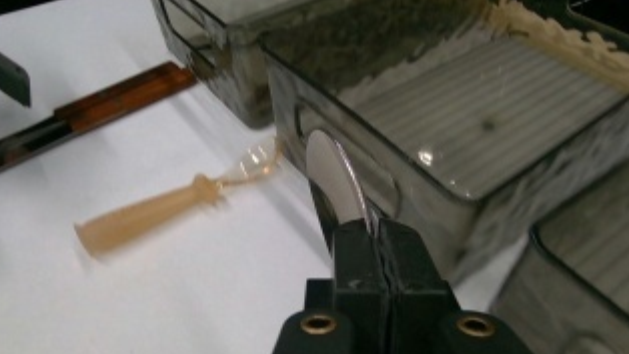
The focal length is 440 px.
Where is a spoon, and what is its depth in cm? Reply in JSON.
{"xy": [127, 223], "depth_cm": 24.4}
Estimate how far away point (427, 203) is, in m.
0.182
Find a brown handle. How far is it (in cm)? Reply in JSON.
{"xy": [165, 79], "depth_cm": 33.9}
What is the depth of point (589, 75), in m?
0.338
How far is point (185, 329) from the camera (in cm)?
21.7
